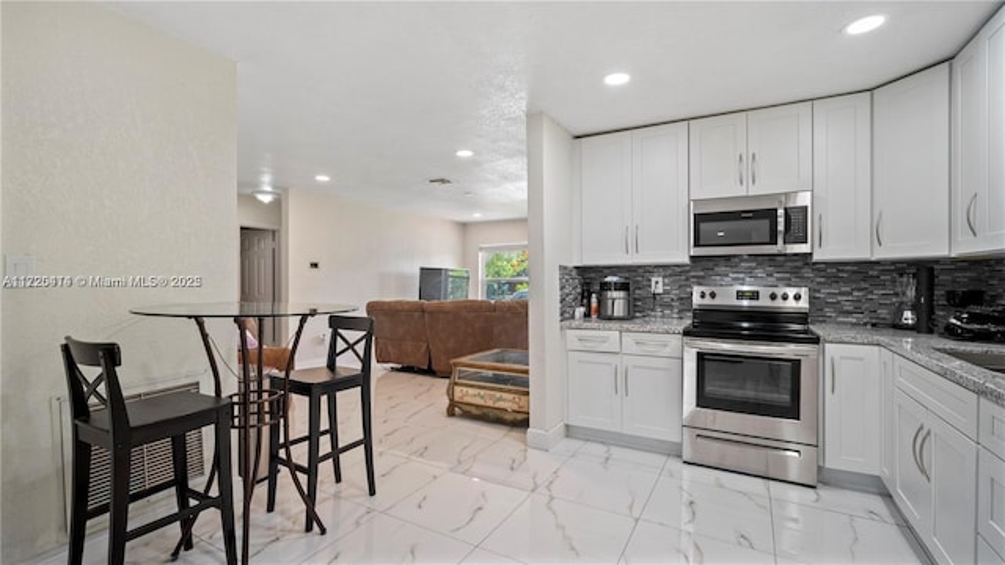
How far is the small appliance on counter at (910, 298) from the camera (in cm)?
265.6
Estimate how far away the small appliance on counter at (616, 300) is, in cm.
343.6
